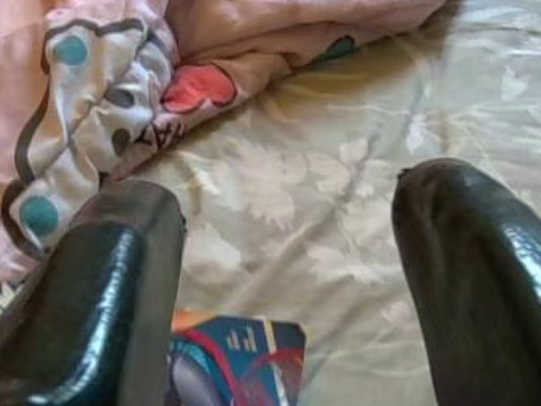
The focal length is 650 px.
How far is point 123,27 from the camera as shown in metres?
0.51

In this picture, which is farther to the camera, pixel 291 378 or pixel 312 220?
pixel 312 220

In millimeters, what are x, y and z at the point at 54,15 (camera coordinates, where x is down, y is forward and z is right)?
(-150, 531, -174)

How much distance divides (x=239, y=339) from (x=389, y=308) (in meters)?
0.11

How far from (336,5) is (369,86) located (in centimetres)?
7.9

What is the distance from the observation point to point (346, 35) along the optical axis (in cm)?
61.8

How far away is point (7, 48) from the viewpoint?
0.54 meters

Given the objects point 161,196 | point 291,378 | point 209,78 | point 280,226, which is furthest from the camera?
point 209,78

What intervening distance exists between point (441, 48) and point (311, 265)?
0.31 meters

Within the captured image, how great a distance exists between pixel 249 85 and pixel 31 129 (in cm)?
19.1

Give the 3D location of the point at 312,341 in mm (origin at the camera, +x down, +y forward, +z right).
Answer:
(93, 417, 28)

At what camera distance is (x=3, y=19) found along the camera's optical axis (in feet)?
2.08

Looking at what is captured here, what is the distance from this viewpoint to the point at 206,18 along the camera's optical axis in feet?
1.86

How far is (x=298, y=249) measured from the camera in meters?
0.47

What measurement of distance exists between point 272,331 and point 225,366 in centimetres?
3.8

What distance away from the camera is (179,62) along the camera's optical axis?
0.57 meters

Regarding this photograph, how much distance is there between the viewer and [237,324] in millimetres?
408

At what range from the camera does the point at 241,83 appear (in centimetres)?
57.2

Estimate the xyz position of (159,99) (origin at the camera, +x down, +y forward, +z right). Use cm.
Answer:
(-8.3, 53.1, -9.1)

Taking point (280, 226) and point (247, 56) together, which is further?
point (247, 56)

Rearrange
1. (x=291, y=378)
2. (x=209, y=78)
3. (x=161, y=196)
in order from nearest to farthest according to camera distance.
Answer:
(x=161, y=196)
(x=291, y=378)
(x=209, y=78)

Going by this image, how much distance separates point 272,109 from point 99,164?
0.17 m

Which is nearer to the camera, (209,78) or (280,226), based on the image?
(280,226)
